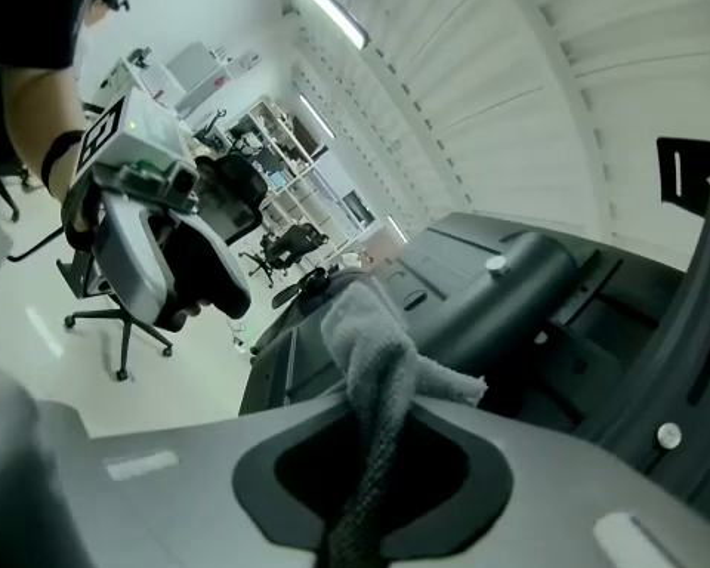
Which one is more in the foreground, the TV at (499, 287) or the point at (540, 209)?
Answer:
TV at (499, 287)
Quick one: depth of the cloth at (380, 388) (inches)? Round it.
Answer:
3
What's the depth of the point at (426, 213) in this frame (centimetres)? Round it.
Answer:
412
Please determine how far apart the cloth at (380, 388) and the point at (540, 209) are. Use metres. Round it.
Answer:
2.29
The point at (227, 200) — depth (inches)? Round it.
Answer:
48
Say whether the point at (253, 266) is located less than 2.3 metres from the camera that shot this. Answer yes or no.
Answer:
no
